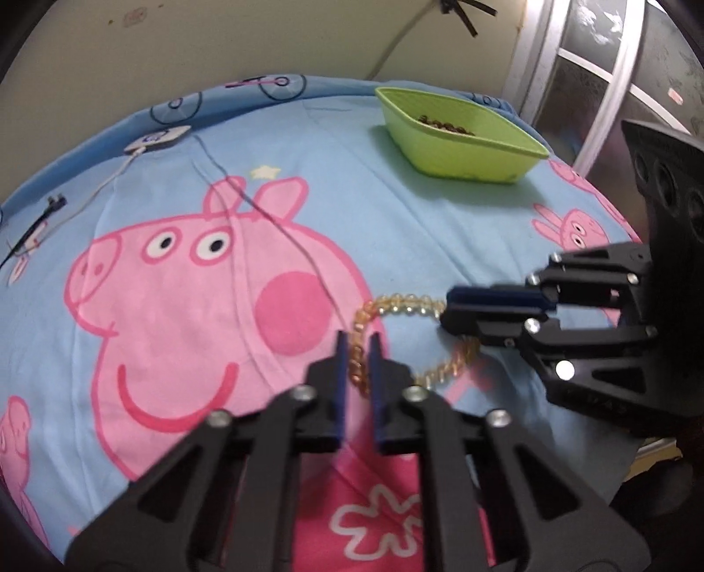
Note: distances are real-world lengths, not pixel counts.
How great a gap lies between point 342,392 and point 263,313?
0.227ft

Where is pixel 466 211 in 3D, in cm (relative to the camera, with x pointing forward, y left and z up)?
(20.6, -9.1, 5.6)

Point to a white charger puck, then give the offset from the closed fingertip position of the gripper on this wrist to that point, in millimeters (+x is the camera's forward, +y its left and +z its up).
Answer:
[159, 139], offset (112, 250, 213)

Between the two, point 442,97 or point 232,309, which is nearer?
point 232,309

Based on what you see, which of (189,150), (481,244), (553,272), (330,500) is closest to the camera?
(330,500)

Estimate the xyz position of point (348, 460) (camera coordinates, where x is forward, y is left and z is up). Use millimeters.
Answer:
(95, 3, -76)

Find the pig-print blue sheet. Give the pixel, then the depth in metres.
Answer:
[396, 211], 0.194 metres

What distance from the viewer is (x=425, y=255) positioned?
0.170 metres

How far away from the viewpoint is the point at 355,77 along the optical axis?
0.363 meters

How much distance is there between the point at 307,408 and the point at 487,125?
39.4 centimetres

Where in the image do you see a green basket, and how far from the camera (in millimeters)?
(462, 150), 197 millimeters

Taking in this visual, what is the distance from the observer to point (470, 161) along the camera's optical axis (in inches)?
8.34

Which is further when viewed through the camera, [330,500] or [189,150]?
[189,150]

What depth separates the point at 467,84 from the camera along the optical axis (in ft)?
1.451

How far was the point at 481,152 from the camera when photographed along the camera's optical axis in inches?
7.82

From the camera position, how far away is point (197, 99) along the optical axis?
0.855ft

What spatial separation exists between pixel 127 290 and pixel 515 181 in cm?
36.3

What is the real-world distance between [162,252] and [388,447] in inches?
6.95

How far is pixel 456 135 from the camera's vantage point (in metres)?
0.183

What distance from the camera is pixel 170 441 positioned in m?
0.085

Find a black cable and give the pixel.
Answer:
(45, 214)
